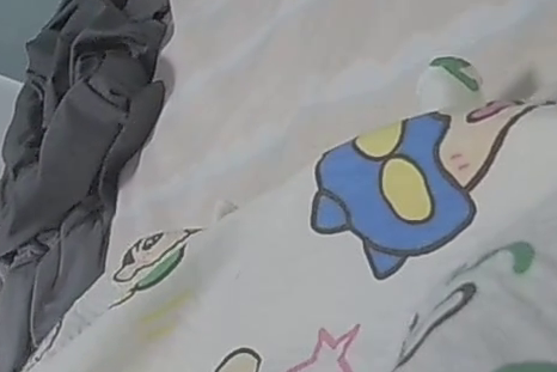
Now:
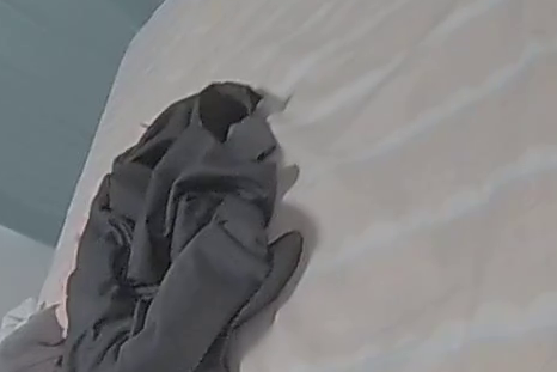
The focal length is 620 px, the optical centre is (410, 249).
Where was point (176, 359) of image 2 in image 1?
[63, 191]
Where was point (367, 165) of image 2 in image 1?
[206, 20]
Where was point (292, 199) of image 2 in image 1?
[167, 50]
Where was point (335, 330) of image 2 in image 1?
[164, 162]
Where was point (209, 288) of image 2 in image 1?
[82, 133]
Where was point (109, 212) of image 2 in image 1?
[32, 73]
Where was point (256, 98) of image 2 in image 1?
out of view
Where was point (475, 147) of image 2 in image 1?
[257, 1]
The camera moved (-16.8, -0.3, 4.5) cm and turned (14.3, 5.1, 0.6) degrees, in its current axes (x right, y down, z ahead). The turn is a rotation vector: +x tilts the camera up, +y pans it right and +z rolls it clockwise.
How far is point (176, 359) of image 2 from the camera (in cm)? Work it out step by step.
In image 1: (63, 191)
Lens distortion: too large to triangulate
Estimated depth ≈ 38.3 cm
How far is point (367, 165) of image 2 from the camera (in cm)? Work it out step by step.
In image 1: (206, 20)
Lens distortion: too large to triangulate
Estimated depth ≈ 41.1 cm
